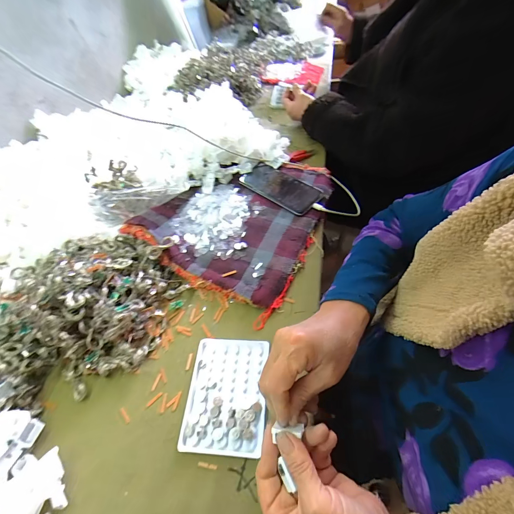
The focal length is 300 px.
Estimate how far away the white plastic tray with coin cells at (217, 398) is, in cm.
36.4
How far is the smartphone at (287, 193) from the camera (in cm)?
57.7
